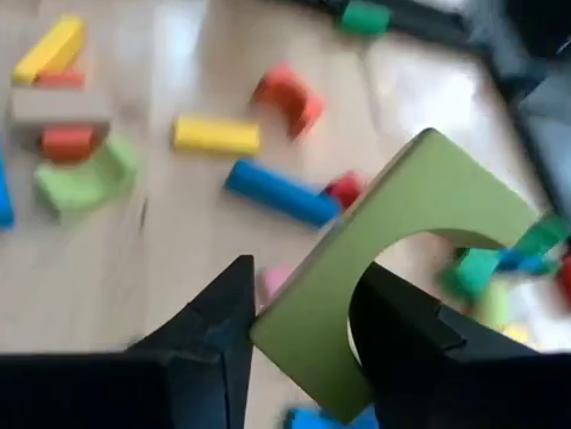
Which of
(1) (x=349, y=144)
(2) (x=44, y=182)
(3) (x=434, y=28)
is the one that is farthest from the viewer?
(3) (x=434, y=28)

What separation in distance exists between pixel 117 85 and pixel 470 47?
1.692 feet

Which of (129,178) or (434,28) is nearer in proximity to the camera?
(129,178)

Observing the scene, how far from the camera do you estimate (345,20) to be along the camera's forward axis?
46.6cm

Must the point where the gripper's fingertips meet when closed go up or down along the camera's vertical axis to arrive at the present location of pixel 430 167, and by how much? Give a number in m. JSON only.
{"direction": "up", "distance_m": 0.028}

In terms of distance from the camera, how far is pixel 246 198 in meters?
0.323

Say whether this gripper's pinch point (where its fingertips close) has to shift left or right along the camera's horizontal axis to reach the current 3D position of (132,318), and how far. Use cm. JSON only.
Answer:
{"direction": "left", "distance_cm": 10.3}

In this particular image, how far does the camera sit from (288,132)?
375mm

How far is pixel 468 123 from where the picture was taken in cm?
51.6

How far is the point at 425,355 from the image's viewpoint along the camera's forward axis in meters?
0.065

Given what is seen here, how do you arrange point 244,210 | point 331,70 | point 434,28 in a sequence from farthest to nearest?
point 434,28 → point 331,70 → point 244,210

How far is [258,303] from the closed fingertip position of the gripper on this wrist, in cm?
18.7

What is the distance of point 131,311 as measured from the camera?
24.9cm

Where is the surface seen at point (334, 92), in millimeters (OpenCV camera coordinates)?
(54, -134, 431)

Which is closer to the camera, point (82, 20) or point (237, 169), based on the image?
point (237, 169)

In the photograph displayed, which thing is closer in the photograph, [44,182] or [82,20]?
[44,182]

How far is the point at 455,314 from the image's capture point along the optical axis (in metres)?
0.074

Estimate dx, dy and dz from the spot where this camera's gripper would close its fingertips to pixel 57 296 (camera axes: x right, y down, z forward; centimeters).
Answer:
(-14.6, 3.3, 12.4)

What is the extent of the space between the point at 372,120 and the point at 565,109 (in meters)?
2.715

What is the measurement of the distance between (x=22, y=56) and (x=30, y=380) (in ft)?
1.130

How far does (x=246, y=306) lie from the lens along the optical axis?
3.24 inches

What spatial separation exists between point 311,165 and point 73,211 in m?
0.210

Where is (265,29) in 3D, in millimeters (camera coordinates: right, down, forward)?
(-22, -205, 427)

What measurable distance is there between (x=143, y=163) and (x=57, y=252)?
0.091 metres

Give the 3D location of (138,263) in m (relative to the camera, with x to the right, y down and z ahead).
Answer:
(-0.103, 0.034, 0.264)

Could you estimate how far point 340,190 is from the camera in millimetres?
335

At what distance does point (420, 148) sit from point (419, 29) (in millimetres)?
540
